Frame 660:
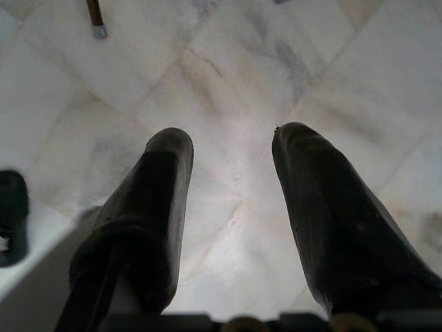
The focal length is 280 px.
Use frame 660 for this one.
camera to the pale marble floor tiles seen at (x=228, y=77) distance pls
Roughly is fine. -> 65 cm
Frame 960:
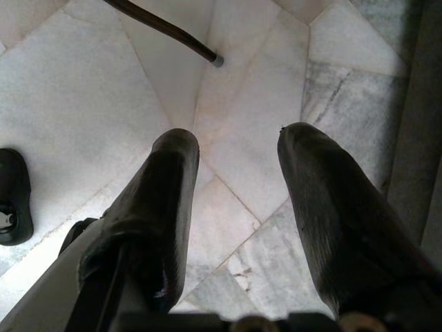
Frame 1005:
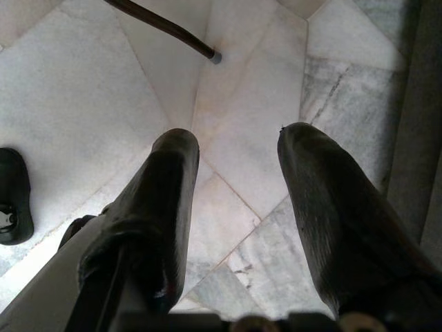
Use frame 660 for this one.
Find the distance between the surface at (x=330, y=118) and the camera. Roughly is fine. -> 70 cm
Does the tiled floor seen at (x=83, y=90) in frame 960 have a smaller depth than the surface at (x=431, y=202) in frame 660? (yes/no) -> yes
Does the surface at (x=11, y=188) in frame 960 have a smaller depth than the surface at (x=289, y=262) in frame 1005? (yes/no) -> yes
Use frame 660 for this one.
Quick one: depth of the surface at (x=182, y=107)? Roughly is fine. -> 63 cm
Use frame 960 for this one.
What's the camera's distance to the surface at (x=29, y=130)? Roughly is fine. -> 58 cm
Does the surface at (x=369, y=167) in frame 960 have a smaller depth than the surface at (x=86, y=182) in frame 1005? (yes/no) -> no
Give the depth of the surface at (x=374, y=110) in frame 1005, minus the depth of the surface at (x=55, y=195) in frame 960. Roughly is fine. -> 10 cm
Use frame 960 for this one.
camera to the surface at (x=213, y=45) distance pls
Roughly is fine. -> 62 cm
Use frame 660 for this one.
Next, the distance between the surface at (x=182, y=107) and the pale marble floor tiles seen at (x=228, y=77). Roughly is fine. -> 13 cm
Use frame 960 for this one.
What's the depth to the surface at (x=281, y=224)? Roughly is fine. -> 68 cm
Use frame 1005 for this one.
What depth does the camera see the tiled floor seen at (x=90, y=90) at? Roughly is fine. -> 59 cm
